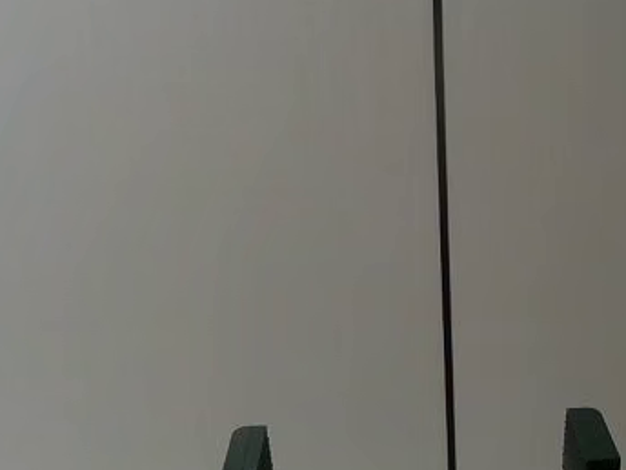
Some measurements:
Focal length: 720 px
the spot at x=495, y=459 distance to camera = 35.3 centimeters
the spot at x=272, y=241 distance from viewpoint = 36.5 centimeters
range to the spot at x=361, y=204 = 34.5 centimeters
